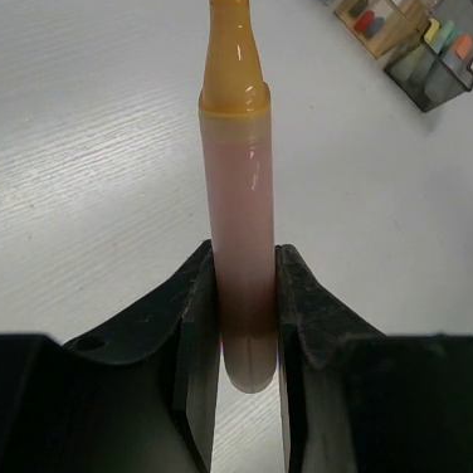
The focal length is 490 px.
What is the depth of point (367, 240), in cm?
47.1
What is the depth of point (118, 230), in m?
0.353
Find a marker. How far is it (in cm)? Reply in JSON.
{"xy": [235, 96], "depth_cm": 9.4}
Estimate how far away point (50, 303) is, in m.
0.317
